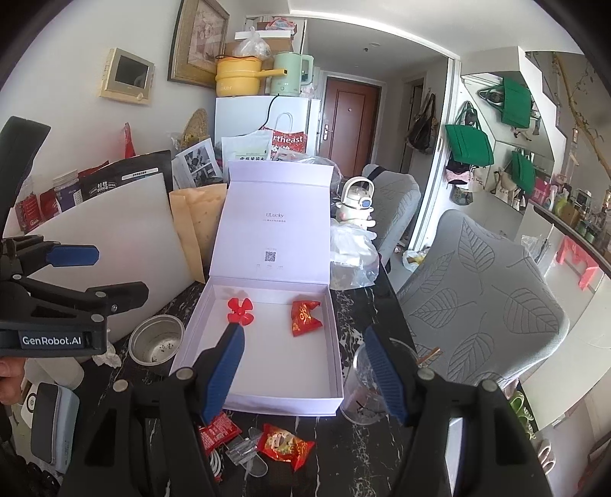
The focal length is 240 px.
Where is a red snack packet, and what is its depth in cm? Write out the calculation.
Location: (304, 312)
Edge pixels: (304, 300), (307, 333)
Size in pixels = √((307 - 304)² + (333 - 300)²) = 33 px
Actual size ≈ 5.7 cm
Distance = focal length × actual size / size in pixels = 240 × 5.7 / 33 = 41.5 cm
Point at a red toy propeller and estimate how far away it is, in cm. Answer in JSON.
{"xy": [239, 308], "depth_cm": 39.0}
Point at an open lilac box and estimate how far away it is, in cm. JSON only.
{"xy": [336, 344], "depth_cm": 32.2}
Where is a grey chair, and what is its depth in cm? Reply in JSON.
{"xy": [477, 298], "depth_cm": 40.3}
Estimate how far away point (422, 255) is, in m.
2.034
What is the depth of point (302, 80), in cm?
89.0
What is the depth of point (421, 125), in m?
1.764
